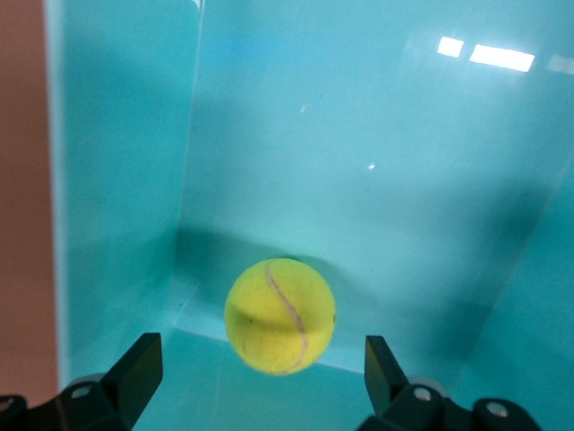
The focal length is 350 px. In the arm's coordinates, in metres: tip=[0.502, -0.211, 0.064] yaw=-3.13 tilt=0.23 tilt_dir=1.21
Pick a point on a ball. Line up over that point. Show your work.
Ball: pixel (280, 317)
Going straight down, the gripper lands at: (270, 324)
Offset right in the image ~ 0.005 m
Offset up in the image ~ 0.004 m
Image right, in the arm's axes = (cos(yaw), sin(yaw)) = (cos(-3.13), sin(-3.13)) = (-1.000, -0.012)
Image up, in the arm's axes = (-sin(yaw), cos(yaw)) = (0.012, -1.000)
Move = offset right * image right + offset up * image up = 0.005 * (-1.000, -0.012) + 0.004 * (0.012, -1.000) = (-0.005, -0.004) m
Target = tip + move = (0.502, -0.211) + (-0.005, -0.004) = (0.497, -0.215) m
Length of the move = sqrt((-0.005)**2 + (-0.004)**2) = 0.006 m
Lined up before moving (within 0.02 m)? 0.006 < 0.02, so yes
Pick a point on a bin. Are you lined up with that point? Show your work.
Bin: pixel (125, 179)
Going straight down, the gripper lands at: (270, 324)
Offset right in the image ~ -0.063 m
Offset up in the image ~ 0.076 m
Image right, in the arm's axes = (cos(yaw), sin(yaw)) = (cos(-3.13), sin(-3.13)) = (-1.000, -0.012)
Image up, in the arm's axes = (-sin(yaw), cos(yaw)) = (0.012, -1.000)
Move = offset right * image right + offset up * image up = -0.063 * (-1.000, -0.012) + 0.076 * (0.012, -1.000) = (0.064, -0.075) m
Target = tip + move = (0.502, -0.211) + (0.064, -0.075) = (0.566, -0.286) m
Length of the move = sqrt(0.064**2 + (-0.075)**2) = 0.099 m
Lined up (within 0.02 m)? 0.099 >= 0.02, so no
